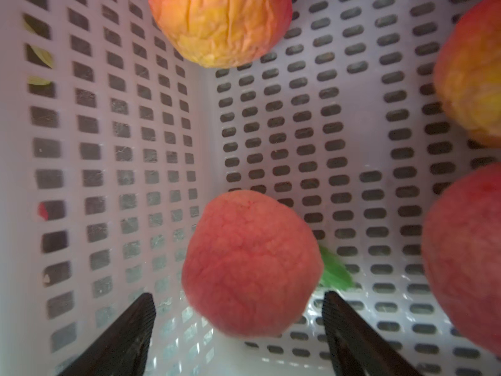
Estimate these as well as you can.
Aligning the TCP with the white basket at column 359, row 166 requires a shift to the right.
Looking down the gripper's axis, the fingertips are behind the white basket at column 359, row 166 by 4.9 cm.
